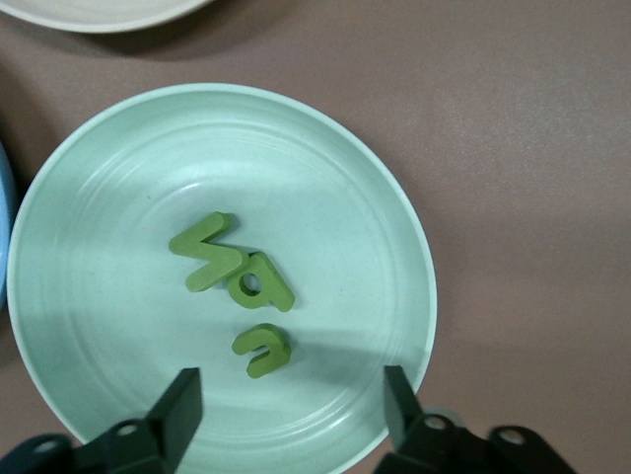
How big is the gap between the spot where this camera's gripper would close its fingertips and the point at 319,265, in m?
0.054

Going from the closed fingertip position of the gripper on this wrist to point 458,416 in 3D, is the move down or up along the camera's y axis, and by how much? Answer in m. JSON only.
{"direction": "down", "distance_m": 0.036}

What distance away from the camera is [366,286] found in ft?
0.615

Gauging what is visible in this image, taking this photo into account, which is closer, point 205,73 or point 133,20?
point 133,20

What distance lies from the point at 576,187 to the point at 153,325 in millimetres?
224

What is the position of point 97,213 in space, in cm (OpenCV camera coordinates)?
(-10.8, -1.2, 18.5)

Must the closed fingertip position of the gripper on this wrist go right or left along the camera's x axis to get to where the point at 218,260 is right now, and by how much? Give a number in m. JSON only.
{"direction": "left", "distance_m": 0.036}

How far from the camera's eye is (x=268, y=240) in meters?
0.189

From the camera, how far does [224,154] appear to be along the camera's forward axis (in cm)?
18.1

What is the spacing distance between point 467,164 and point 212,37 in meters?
0.137

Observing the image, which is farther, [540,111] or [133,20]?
[540,111]

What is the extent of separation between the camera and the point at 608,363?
0.642 feet

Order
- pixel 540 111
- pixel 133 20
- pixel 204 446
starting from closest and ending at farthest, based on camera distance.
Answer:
pixel 133 20 < pixel 540 111 < pixel 204 446

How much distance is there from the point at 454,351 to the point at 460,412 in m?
0.036

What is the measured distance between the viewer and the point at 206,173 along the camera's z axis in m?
0.184

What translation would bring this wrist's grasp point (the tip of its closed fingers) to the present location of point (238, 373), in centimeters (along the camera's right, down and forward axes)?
(-3.1, 1.2, 3.7)

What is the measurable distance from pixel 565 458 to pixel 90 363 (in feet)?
0.848

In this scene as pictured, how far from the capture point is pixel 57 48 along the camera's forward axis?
0.184m

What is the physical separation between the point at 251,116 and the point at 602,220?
0.175 m

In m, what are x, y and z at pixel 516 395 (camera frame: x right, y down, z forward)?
(0.106, 0.083, 0.201)

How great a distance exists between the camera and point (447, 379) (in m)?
0.202

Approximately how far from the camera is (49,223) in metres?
0.177

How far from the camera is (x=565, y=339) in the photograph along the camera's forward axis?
0.195m

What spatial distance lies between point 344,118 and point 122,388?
0.180 meters

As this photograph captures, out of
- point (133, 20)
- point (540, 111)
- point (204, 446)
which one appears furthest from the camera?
point (204, 446)

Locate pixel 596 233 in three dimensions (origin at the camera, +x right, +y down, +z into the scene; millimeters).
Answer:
(137, -2, 186)

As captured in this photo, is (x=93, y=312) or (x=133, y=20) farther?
(x=93, y=312)
